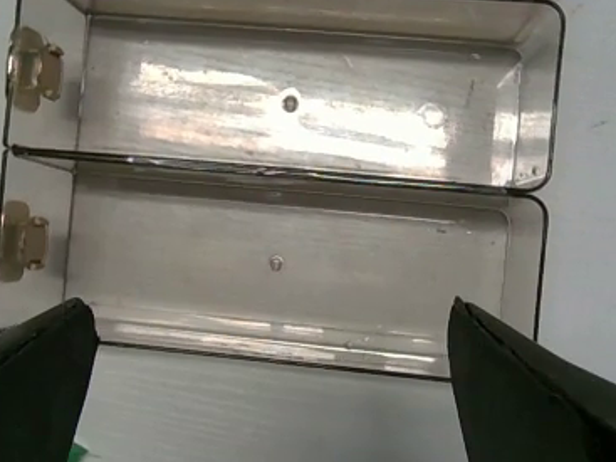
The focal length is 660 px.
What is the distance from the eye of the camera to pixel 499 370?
0.113 meters

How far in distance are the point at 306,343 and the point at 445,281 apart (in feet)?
0.247

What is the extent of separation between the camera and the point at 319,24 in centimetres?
32.6

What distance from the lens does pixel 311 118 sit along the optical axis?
0.330 metres

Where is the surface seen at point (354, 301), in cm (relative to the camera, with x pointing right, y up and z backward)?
(2.3, -3.5, -32.6)

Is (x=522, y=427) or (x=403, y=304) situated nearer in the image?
(x=522, y=427)

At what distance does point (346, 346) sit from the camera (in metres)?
0.326

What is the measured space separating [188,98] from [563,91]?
18.5 cm

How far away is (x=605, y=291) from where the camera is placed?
31.7 cm

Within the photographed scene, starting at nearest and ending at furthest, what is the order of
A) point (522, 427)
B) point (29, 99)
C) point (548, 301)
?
point (522, 427) → point (29, 99) → point (548, 301)

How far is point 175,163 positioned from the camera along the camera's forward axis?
0.274 m

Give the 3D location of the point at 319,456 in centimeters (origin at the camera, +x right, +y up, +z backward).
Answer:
(0.6, -11.2, -32.5)

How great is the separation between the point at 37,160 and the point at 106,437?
0.145 meters

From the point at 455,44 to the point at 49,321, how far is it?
0.848 feet

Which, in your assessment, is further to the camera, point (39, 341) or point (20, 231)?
point (20, 231)

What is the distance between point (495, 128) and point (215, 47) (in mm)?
145

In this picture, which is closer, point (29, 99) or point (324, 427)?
point (29, 99)

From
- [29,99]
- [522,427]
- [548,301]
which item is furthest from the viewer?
[548,301]

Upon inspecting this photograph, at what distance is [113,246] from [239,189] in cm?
7.1

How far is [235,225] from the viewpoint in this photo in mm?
331

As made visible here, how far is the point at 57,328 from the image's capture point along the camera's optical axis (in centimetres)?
12.6

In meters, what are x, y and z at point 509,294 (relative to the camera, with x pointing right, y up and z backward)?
(0.093, -0.030, -0.306)

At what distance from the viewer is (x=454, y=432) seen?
0.321m
